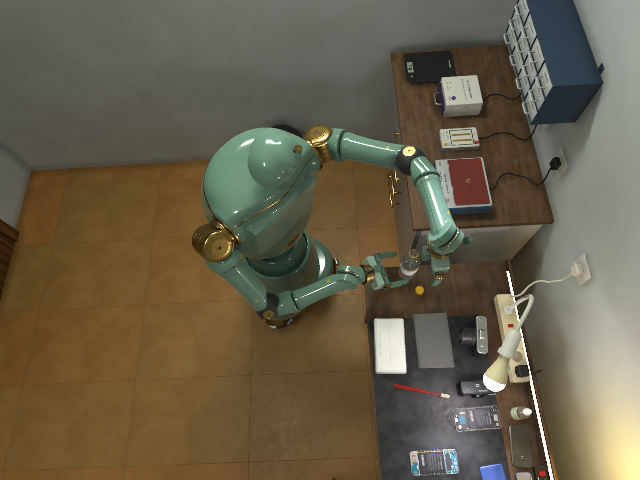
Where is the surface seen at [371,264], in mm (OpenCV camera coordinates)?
(178, 85, 1580)

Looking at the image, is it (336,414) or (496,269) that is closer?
(496,269)

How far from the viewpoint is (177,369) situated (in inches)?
93.41

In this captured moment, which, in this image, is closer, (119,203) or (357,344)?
(357,344)

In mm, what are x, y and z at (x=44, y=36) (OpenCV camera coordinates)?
(-1195, -883, 1985)

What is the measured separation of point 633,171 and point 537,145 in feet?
1.995

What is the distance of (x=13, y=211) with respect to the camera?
274.7cm

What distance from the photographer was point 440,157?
186.8 centimetres

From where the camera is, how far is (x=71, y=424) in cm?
229.2

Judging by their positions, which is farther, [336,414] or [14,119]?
[14,119]

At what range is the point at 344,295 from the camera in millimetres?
2484

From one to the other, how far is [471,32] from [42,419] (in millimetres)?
2782

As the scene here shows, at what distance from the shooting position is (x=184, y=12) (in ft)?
6.235

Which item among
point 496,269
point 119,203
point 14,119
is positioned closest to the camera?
point 496,269

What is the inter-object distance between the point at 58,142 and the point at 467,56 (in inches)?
90.05

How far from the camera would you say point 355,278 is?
59.87 inches

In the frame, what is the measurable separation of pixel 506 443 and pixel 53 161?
113.16 inches

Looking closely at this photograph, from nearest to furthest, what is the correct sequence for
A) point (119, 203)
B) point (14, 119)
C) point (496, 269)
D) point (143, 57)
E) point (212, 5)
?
point (496, 269)
point (212, 5)
point (143, 57)
point (14, 119)
point (119, 203)

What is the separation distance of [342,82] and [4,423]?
2422mm

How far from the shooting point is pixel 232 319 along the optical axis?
96.99 inches

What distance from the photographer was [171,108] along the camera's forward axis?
243.6 centimetres

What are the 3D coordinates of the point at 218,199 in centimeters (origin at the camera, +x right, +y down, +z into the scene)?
(-29.9, -11.9, 134.8)

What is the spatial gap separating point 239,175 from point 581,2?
1226 mm
